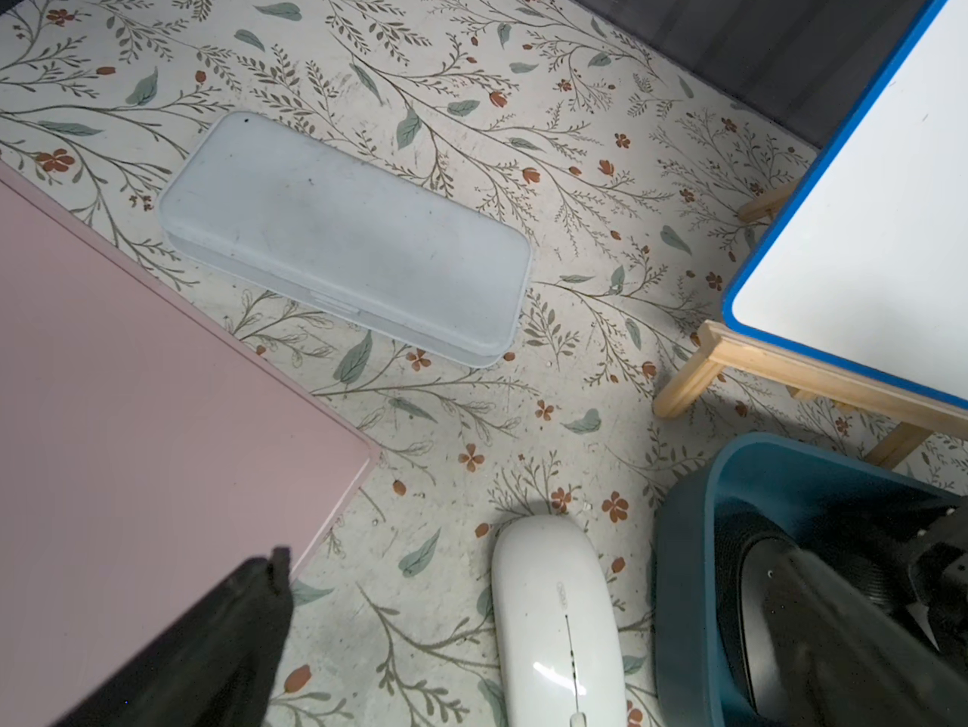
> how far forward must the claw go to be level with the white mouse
around 7.8 cm
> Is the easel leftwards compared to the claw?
no
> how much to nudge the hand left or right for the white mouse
right by 1.8 cm
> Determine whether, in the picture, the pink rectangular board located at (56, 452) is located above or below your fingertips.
above
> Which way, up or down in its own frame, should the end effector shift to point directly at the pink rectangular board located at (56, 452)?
down
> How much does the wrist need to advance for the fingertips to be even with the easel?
around 17.5 cm
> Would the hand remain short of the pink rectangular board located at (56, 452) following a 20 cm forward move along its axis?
no
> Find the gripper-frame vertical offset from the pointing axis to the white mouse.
down by 15.8 cm
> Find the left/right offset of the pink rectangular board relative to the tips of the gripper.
left by 20.7 cm
